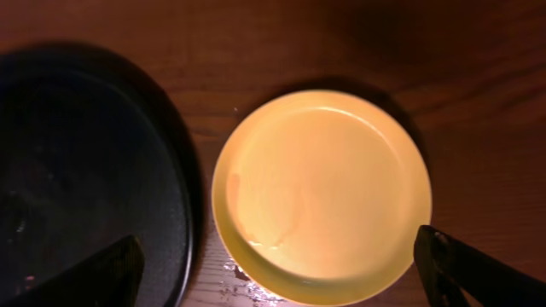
The point at (23, 20) or the point at (392, 188): which one is nearer the camera?

The point at (392, 188).

Range to the point at (18, 153)? A rough figure will do.

About 13 inches.

How far off is the point at (540, 204) from the point at (304, 291)? A rough figure will do.

About 9 inches.

Guess how far the point at (223, 100) is from the lens. A rough figure will do.

About 11 inches.

In this picture, how far from the camera is the point at (508, 96)? A rough figure will do.

About 9 inches.

Along the viewing direction, how far away is the point at (540, 204)? A rough figure will do.

About 9 inches.

How far would I have to move to get from the point at (18, 153) to the point at (223, 100) in a straight line? A rough figure will do.

About 10 inches.

How distant is the point at (508, 96) from the point at (392, 188)? A rough figure will do.

About 5 inches.

